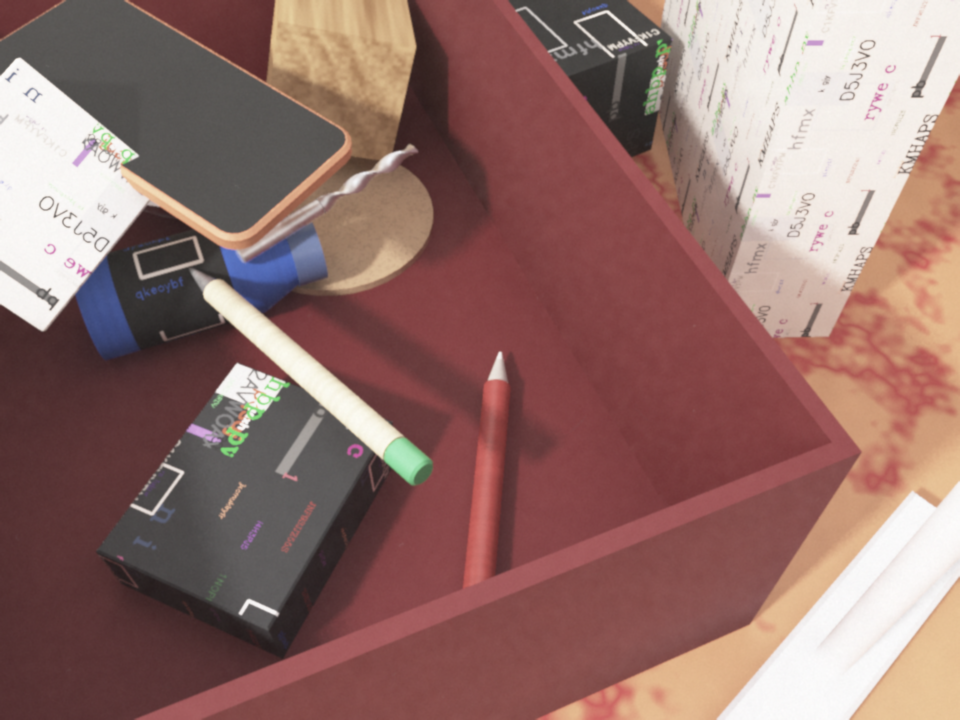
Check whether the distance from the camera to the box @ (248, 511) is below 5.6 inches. no
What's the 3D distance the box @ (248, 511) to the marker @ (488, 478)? Looks like 3.5 inches.
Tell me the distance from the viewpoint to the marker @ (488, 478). It's 13.7 inches away.
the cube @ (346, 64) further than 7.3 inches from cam yes
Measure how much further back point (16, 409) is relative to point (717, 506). About 6.2 inches further away.
